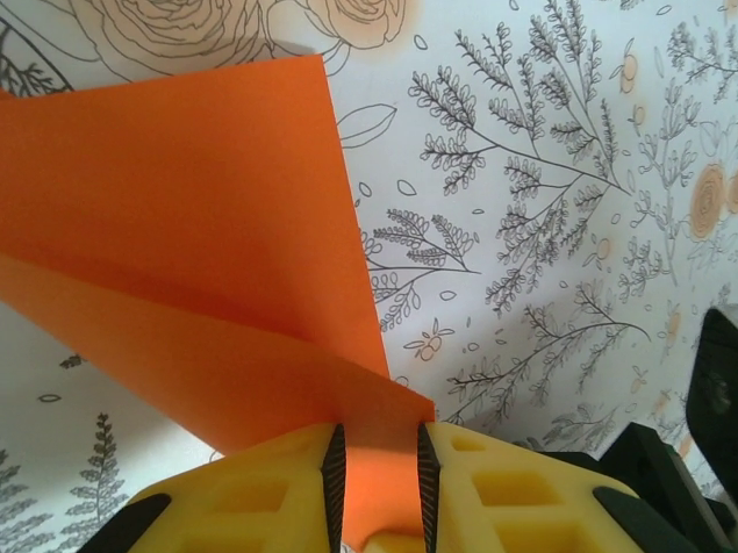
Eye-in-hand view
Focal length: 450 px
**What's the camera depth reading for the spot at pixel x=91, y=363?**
0.089 m.

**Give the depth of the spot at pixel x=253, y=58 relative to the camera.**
0.094 m.

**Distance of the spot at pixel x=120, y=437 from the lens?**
0.094 m.

